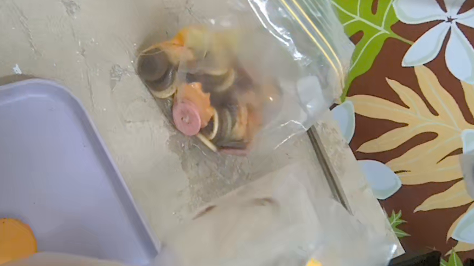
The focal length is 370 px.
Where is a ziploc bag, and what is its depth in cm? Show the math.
Position in the image: (247, 76)
Edges: (220, 19), (312, 123)
Span in pixels = √((312 − 220)² + (123 − 19)²) = 139 px
Actual span ≈ 12.7 cm
Distance from the camera = focal length × actual span ÷ span in pixels = 370 × 12.7 ÷ 139 = 33.8 cm
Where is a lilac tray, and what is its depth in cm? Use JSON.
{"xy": [12, 144], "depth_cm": 26.4}
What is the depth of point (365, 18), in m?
0.549
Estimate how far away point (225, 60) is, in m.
0.330
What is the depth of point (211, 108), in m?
0.342
